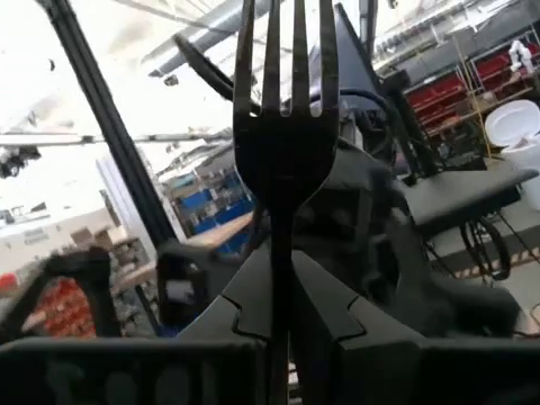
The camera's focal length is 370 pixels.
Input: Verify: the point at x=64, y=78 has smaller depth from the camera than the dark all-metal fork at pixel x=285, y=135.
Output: nope
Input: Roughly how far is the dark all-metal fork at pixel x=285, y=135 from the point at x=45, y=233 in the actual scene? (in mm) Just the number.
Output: 4657
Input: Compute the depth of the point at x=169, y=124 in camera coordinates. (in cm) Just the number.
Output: 428.7
